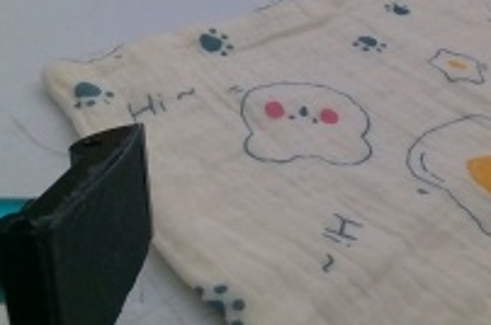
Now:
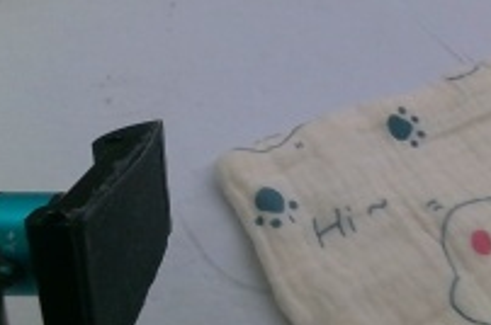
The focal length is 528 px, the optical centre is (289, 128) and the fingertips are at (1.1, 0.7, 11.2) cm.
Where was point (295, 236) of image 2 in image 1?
[110, 114]
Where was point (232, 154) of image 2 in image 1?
[56, 62]
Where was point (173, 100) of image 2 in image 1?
[9, 38]
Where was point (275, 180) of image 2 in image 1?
[95, 80]
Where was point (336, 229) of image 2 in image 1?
[149, 110]
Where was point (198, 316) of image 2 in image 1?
[21, 174]
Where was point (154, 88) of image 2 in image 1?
out of view
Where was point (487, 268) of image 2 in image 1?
[278, 126]
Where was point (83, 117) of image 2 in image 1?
out of view
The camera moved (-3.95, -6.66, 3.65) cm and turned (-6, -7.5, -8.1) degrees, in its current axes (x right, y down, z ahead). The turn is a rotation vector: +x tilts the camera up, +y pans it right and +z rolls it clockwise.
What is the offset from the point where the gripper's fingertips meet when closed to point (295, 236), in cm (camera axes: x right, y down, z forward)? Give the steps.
In image 1: (110, 114)
Lens distortion: small
Corrected for the turn = (110, 114) rotated by (6, 7.5, 8.1) degrees = (190, 40)
Parallax in y = 40 - 236 = -196 px
Pixels from centre = 40 - 128 = -88 px
Depth = (focal length × move down - pixels from centre × move ahead) / parallax = (528 × (-6.66) - (-88) × 3.65) / (-196) = (-3516.48 - (-321.2)) / (-196) = -3195.28 / (-196) = 16.3 cm
Right of the camera = (x - centre x) × depth / focal length = (295 - 289) × 16.3 / 528 = 0.2 cm
Down from the camera = (y - centre y) × depth / focal length = (236 - 128) × 16.3 / 528 = 3.3 cm
Offset = (right, down, depth) - fingertips = (0.2, 3.3, 16.3) - (1.1, 0.7, 11.2) = (-0.9, 2.6, 5.1) cm
Would closing now pinch that exact spot? no
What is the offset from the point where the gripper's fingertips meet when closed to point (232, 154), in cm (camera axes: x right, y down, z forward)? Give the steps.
In image 1: (56, 62)
Lens distortion: small
Corrected for the turn = (56, 62) rotated by (6, 7.5, 8.1) degrees = (145, -17)
Parallax in y = -17 - 154 = -171 px
Pixels from centre = -17 - 128 = -145 px
Depth = (focal length × move down - pixels from centre × move ahead) / parallax = (528 × (-6.66) - (-145) × 3.65) / (-171) = (-3516.48 - (-529.25)) / (-171) = -2987.23 / (-171) = 17.5 cm
Right of the camera = (x - centre x) × depth / focal length = (232 - 289) × 17.5 / 528 = -1.9 cm
Down from the camera = (y - centre y) × depth / focal length = (154 - 128) × 17.5 / 528 = 0.9 cm
Offset = (right, down, depth) - fingertips = (-1.9, 0.9, 17.5) - (1.1, 0.7, 11.2) = (-3.0, 0.2, 6.3) cm
Would closing now pinch that exact spot? no
